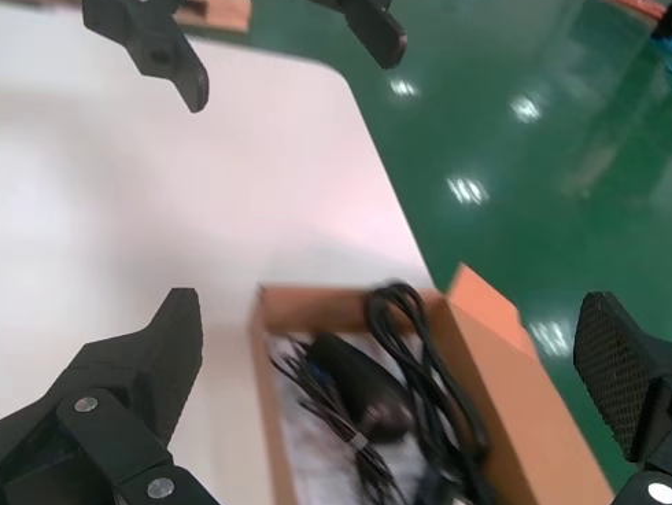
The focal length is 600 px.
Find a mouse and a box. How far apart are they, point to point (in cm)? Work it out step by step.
Mouse: at (375, 395), depth ≈ 45.7 cm
Box: at (543, 472), depth ≈ 46.7 cm
Gap across the image ≈ 14.7 cm
Depth gap = 46.7 − 45.7 = 1.0 cm
Distance = √(gap across the image² + depth gap²) = √(14.7² + 1.0²) = 14.7 cm
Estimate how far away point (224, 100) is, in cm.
75.6
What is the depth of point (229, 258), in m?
0.573
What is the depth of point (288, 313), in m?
0.518
